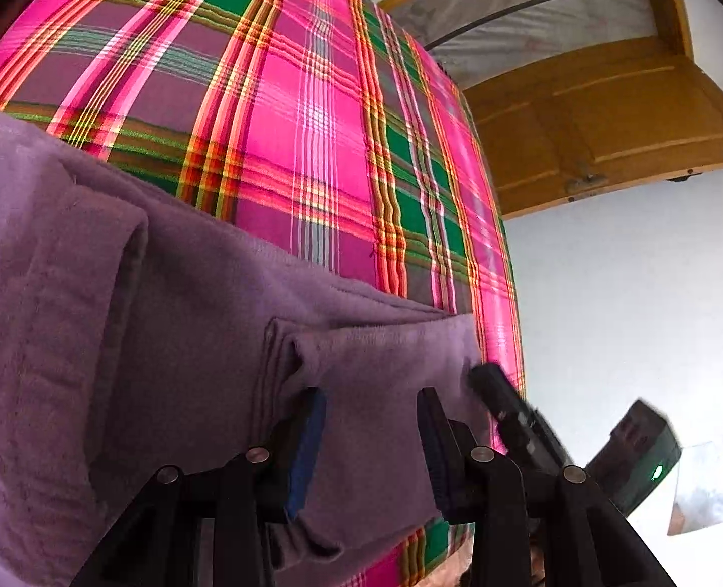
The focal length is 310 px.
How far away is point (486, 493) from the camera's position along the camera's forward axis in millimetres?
62

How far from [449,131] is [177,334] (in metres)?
0.427

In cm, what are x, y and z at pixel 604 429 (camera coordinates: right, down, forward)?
(101.8, 55.2, 90.4)

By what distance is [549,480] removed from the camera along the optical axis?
6.4 centimetres

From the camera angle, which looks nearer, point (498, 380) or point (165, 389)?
point (165, 389)

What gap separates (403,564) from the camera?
0.154 meters

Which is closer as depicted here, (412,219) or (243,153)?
(243,153)

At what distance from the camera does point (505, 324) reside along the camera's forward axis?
37.4 cm

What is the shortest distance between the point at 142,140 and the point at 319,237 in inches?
4.30

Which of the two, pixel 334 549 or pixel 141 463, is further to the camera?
pixel 334 549

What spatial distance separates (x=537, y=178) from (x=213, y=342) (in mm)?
1326

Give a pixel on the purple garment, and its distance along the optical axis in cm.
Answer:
(176, 347), 9.8 cm

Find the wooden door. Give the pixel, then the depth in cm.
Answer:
(603, 121), 87.7 cm

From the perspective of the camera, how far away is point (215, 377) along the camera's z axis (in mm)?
107

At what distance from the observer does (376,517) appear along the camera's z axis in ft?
0.466

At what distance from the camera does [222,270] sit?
10.9cm

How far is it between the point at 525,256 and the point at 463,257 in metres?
1.188

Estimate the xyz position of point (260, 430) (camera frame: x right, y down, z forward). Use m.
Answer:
(-0.042, 0.055, 0.112)

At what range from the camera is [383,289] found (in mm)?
199
